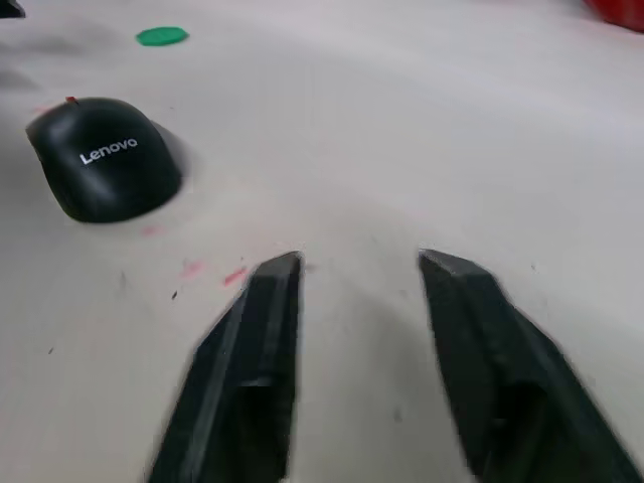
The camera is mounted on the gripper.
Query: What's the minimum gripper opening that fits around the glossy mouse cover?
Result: My estimate is 6.2 cm.
